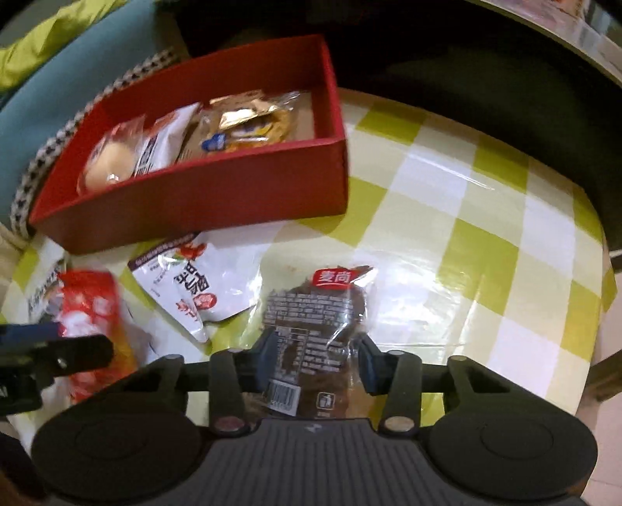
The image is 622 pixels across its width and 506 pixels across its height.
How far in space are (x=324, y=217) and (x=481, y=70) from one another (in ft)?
0.608

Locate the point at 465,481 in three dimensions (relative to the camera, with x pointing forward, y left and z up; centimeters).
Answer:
(3.6, -2.7, -3.7)

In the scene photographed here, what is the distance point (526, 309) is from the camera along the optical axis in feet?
0.509

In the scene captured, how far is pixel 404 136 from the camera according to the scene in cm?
22.7

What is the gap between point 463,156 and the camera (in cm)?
21.1

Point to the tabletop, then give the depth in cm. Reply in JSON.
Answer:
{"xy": [485, 233], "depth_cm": 18.0}

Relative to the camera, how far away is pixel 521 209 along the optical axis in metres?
0.184

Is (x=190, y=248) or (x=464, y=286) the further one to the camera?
(x=190, y=248)

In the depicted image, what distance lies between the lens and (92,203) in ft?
0.527

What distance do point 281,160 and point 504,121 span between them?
209 millimetres

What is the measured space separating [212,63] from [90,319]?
0.267 m

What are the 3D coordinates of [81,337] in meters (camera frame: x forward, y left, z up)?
(0.099, 0.107, -0.031)

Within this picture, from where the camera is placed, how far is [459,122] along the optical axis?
229 mm

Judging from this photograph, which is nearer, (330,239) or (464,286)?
(464,286)

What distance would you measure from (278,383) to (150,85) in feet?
1.080

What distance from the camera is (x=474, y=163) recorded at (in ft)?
0.679

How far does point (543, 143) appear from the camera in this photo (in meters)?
0.184

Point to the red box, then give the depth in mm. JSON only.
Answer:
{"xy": [218, 202], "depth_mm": 181}

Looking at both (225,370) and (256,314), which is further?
(256,314)
